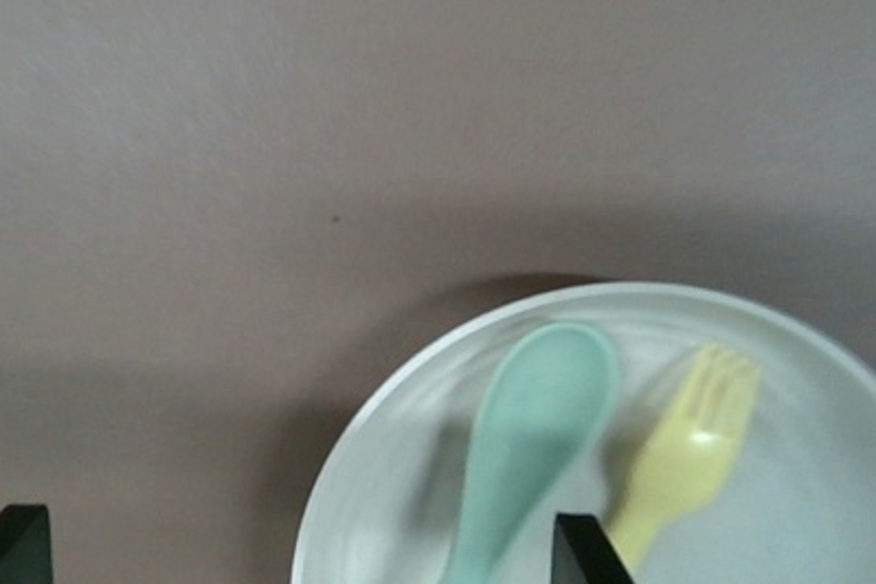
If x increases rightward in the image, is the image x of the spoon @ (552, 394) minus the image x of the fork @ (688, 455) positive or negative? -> negative
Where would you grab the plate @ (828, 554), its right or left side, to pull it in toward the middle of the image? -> left
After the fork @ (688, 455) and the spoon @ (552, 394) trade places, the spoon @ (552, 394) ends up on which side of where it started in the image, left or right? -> right
